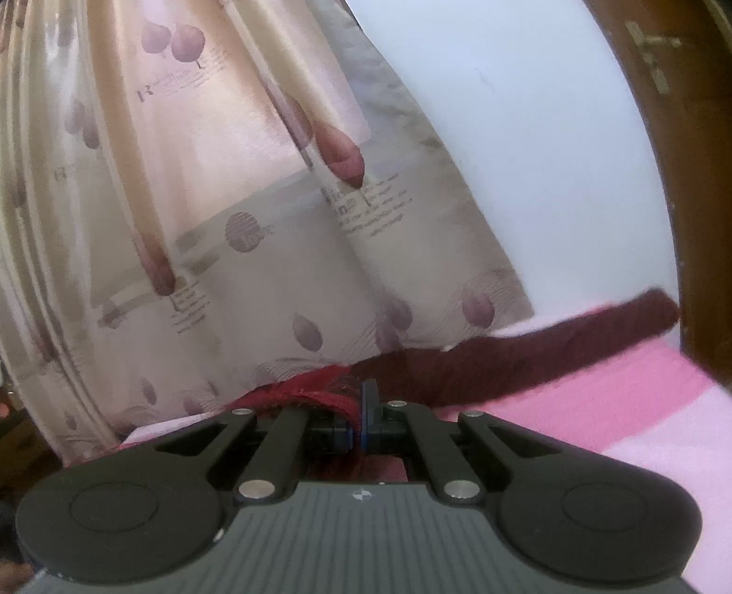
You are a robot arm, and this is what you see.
Prompt: What's the camera depth reading for point (298, 420)?
Response: It's 86 millimetres away.

Prompt: Would point (115, 546) be farther from the viewpoint than point (531, 204)? Return a boolean.
Response: False

Prompt: What's the distance from my viewpoint to point (595, 283)?
Response: It's about 582 millimetres away.

Prompt: what depth is point (278, 249) at
Response: Maybe 629 millimetres.

Prompt: Could you tell me how far apart point (278, 249) and point (595, 283) really are?
Response: Approximately 616 millimetres.

Prompt: Depth estimate for point (154, 235), please.
Response: Looks like 603 millimetres.

